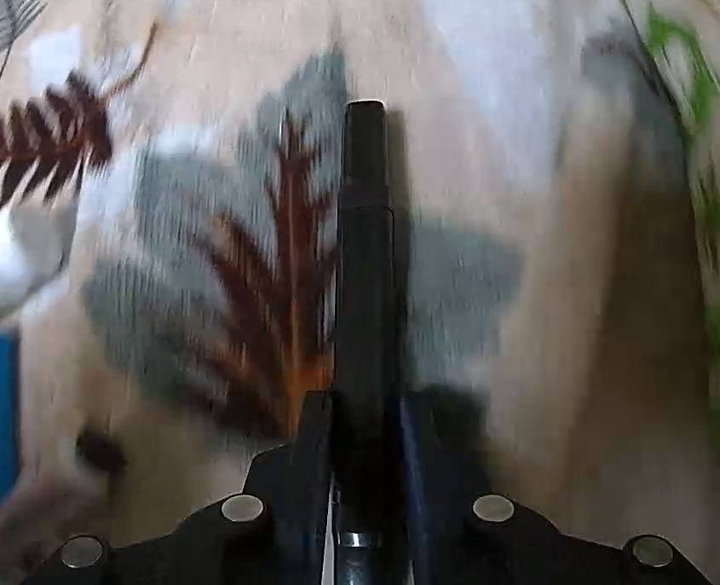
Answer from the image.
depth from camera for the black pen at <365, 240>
Looks like 13.6 centimetres.
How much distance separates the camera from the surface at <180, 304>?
Around 15.4 centimetres.
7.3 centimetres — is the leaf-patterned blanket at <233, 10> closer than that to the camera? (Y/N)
N
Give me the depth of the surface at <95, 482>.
The surface at <95, 482> sits about 13.3 centimetres away.
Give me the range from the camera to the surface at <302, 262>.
Estimated at 14.8 centimetres.
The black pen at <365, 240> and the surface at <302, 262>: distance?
Roughly 2.2 centimetres.
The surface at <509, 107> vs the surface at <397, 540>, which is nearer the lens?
The surface at <397, 540> is the nearer one.
